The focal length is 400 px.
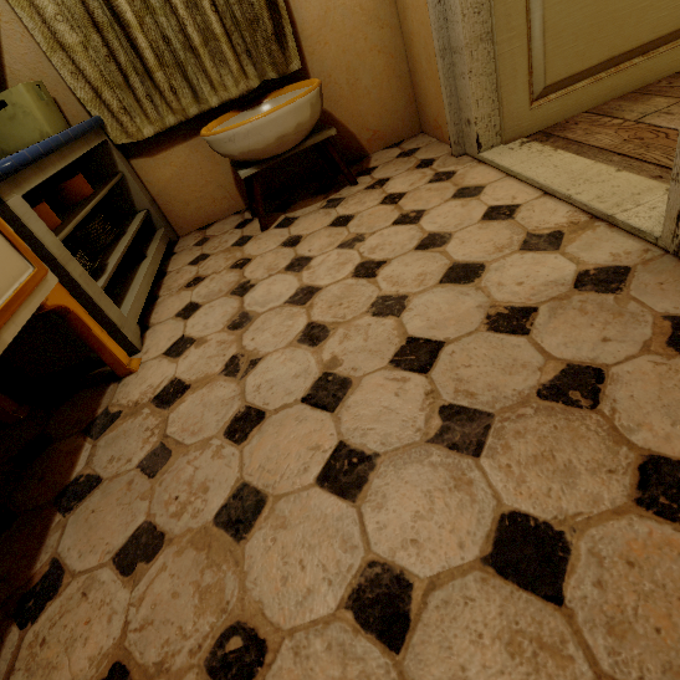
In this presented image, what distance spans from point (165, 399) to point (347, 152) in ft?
6.67

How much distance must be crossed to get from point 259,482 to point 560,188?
1.48 metres

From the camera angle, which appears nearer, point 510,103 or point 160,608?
point 160,608

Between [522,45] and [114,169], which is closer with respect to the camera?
[522,45]

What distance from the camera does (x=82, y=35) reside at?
200cm

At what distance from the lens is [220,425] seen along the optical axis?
122cm

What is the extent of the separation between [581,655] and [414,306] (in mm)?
932

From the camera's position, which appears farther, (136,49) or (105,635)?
(136,49)

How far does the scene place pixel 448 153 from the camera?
2.21 meters

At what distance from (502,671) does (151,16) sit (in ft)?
9.26

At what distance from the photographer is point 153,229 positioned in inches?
101

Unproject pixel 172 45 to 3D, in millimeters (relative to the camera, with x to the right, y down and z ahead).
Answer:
(-900, -1579, 2084)

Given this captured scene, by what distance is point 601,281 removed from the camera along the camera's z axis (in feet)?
3.69

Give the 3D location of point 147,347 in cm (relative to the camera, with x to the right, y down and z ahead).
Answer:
(-84, 3, 174)

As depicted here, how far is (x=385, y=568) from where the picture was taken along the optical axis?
2.55 feet

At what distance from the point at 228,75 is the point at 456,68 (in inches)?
49.0

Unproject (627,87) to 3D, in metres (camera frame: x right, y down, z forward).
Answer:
(1.40, -1.23, 1.91)

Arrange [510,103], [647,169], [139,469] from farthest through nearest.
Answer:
1. [510,103]
2. [647,169]
3. [139,469]

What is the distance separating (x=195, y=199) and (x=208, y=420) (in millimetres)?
1906

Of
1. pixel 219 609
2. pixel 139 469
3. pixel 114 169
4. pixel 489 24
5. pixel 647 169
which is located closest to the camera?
pixel 219 609

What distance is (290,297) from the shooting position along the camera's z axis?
5.38ft

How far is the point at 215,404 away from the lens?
4.27 ft

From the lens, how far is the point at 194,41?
2.07m
